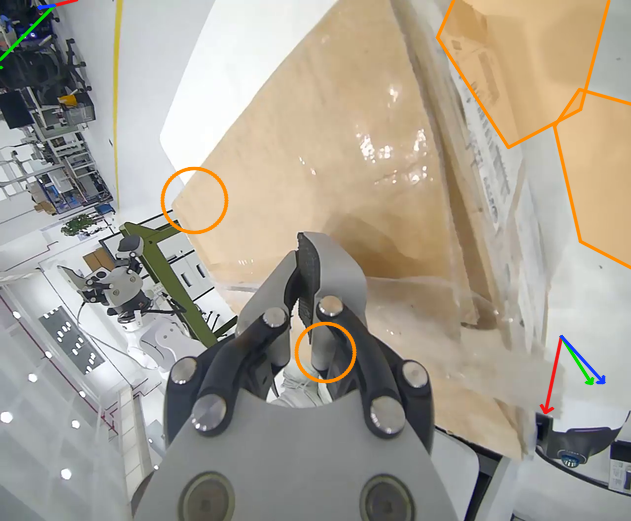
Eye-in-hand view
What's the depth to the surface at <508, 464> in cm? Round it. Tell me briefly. 38 centimeters, roughly.
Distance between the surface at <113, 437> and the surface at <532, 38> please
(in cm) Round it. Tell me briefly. roughly 808 centimeters
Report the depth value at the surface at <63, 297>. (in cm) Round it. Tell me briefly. 523 centimeters.
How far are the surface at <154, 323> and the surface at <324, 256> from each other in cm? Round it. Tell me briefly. Straight line: 50 centimeters.
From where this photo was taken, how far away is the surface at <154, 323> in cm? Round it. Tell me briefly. The surface at <154, 323> sits about 46 centimeters away.
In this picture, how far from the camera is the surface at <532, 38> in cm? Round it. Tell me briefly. 13 centimeters or so.
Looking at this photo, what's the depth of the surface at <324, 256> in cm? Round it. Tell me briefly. It's 10 centimeters away.
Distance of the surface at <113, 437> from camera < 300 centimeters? no
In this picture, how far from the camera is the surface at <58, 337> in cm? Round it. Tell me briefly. About 515 centimeters.
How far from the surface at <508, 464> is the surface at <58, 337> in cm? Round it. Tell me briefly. About 798 centimeters, straight-line.
